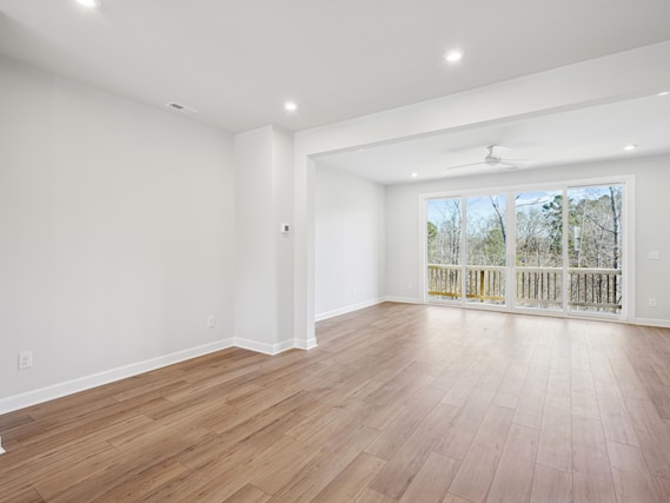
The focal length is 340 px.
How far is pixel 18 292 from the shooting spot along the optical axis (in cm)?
252

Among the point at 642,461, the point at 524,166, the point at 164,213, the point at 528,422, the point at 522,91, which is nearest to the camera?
the point at 642,461

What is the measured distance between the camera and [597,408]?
102 inches

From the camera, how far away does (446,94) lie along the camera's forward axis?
3135 mm

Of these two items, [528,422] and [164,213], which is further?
[164,213]

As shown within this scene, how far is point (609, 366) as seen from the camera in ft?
11.5

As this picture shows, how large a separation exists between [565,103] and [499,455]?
2.61 metres

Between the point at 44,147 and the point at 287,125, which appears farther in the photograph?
the point at 287,125

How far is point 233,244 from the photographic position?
4.20 meters

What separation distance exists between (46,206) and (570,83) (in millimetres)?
4282

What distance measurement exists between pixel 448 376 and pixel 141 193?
3471 mm

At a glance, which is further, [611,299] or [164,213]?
[611,299]

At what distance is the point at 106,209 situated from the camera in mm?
3036

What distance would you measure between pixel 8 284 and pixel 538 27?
4.14m

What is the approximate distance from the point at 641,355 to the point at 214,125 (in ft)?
18.3

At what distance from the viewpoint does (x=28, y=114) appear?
2.58 m

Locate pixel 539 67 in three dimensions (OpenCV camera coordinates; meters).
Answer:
(1.61, -1.45, 2.67)

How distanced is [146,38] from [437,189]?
19.6 ft

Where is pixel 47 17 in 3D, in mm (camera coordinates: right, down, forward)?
(-1803, -1469, 2072)

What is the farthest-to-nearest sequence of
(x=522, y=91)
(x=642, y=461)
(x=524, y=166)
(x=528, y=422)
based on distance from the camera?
1. (x=524, y=166)
2. (x=522, y=91)
3. (x=528, y=422)
4. (x=642, y=461)

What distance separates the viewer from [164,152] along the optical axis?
349 cm

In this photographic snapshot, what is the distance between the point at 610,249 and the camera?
18.9ft

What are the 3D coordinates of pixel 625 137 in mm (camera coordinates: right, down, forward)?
(3757, -1477, 4400)
